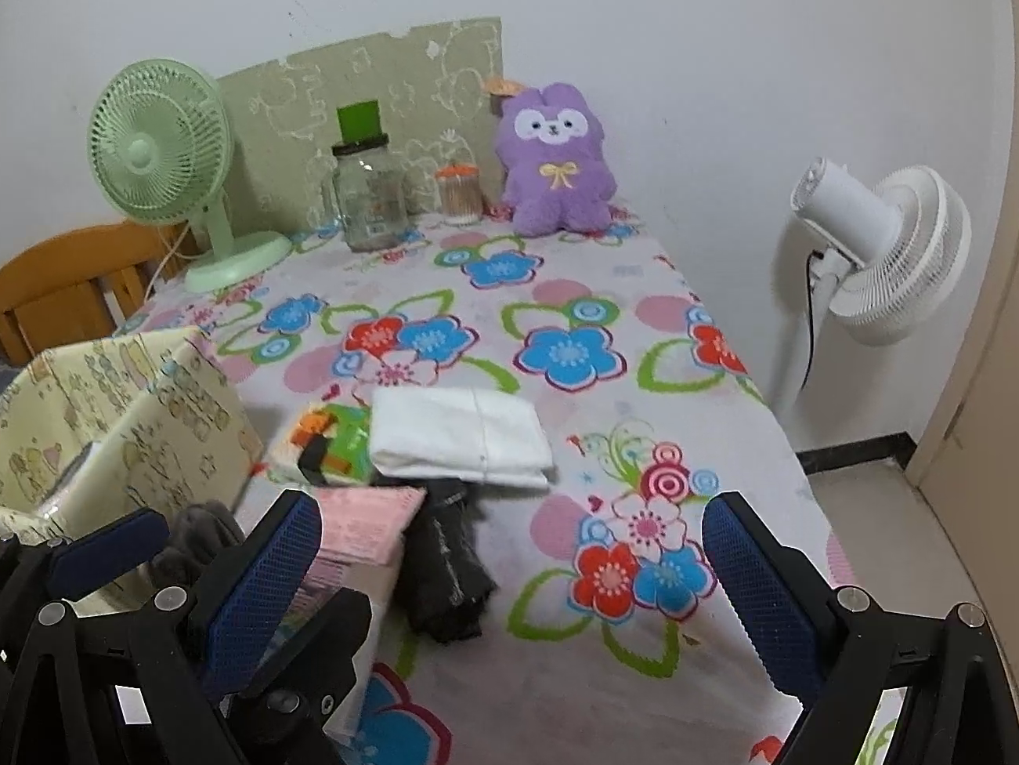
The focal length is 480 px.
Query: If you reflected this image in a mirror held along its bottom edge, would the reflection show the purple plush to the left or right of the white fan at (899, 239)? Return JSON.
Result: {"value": "left"}
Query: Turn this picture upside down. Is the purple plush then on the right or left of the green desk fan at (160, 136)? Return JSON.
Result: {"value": "left"}
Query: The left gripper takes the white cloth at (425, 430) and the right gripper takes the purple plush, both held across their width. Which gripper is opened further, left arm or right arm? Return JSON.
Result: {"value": "right arm"}
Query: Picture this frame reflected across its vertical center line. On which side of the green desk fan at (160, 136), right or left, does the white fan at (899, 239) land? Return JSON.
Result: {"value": "left"}
